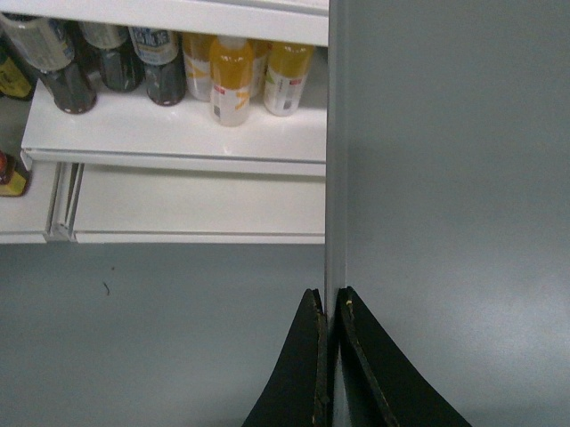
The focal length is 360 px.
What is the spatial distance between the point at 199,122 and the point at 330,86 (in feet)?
1.799

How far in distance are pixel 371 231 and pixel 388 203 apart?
0.39 inches

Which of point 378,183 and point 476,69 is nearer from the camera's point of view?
point 378,183

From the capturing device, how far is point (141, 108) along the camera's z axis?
617 millimetres

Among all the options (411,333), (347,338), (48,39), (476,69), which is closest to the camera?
(347,338)

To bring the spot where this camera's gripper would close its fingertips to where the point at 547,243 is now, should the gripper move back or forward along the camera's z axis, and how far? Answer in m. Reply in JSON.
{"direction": "forward", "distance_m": 0.021}

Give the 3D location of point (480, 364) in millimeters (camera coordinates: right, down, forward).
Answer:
(56, 43, 108)

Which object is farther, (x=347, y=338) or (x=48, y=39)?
(x=48, y=39)

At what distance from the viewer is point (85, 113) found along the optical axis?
1.960 ft

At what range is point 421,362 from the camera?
103 millimetres

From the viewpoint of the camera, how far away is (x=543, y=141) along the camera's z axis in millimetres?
132

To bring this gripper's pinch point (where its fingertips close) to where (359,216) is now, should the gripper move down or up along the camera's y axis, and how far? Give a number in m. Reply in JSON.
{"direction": "up", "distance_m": 0.024}

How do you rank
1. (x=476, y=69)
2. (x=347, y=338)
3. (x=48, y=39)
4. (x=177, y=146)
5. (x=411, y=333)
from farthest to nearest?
(x=177, y=146) > (x=48, y=39) > (x=476, y=69) > (x=411, y=333) > (x=347, y=338)

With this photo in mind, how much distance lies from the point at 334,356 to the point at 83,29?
22.41 inches

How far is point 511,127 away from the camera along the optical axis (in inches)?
5.10

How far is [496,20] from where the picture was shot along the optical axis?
13.8 cm

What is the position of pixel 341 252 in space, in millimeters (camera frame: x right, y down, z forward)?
(13, 8, 98)

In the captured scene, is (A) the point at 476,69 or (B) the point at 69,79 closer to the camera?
(A) the point at 476,69

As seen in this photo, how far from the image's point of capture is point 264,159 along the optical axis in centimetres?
62.3

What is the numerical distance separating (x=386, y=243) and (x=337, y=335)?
3.3 cm

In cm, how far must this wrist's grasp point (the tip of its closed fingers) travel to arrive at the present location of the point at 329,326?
0.9

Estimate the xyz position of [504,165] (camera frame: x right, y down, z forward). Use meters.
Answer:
(0.072, -0.019, 0.123)

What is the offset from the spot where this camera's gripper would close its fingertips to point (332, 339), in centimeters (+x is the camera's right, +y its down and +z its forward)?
(0.1, 0.7, -0.9)

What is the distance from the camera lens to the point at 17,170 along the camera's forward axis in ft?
2.431

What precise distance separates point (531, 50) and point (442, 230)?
85 millimetres

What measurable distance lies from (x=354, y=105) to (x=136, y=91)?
24.04 inches

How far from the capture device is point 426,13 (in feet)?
0.417
